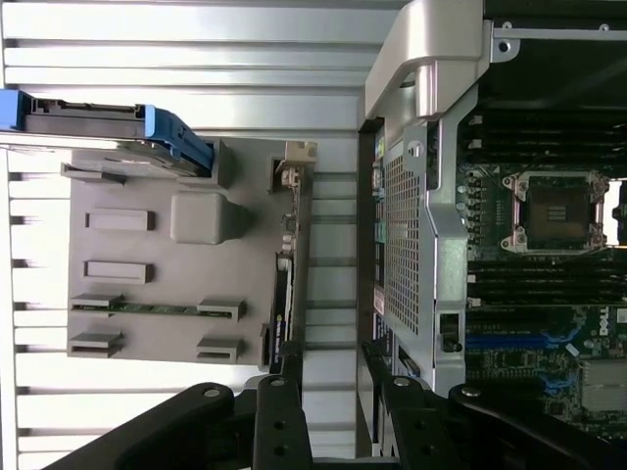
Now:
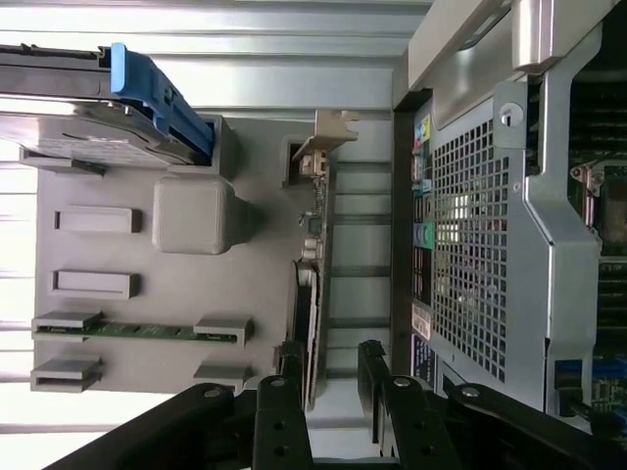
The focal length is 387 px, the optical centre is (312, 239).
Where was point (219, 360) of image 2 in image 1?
[218, 334]
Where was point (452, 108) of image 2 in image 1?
[397, 132]
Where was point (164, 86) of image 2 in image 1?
[178, 126]
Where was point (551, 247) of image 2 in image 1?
[436, 238]
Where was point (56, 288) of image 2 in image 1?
[86, 275]
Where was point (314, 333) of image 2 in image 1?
[290, 307]
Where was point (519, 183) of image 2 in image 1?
[423, 195]
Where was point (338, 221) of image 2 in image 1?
[315, 221]
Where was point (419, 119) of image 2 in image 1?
[378, 139]
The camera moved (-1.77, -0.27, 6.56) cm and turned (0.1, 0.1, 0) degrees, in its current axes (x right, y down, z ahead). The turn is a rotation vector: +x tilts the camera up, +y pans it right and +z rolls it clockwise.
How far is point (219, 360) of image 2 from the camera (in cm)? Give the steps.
Same point in image 1: (218, 334)
Lens distortion: small
With the camera's turn undone = (218, 334) rotated by (-0.1, -0.1, 0) degrees = (217, 335)
Disparity in y = 335 - 360 = -25 px
Pixels from centre = 335 - 239 = 96 px
Depth = (focal length · move down - pixels from centre · move ahead) / disparity = (387 · (-0.27) - 96 · 6.56) / (-25) = (-104.49 - 629.76) / (-25) = -734.25 / (-25) = 29.4 cm
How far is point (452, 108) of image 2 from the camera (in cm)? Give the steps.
Same point in image 1: (397, 132)
Lens distortion: small
With the camera's turn undone = (397, 132) rotated by (-0.1, -0.1, 0) degrees = (396, 133)
Disparity in x = 396 - 452 = -56 px
Pixels from centre = 396 - 312 = 84 px
Depth = (focal length · move right - pixels from centre · move ahead) / disparity = (387 · (-1.77) - 84 · 6.56) / (-56) = (-684.99 - 551.04) / (-56) = -1236.03 / (-56) = 22.1 cm
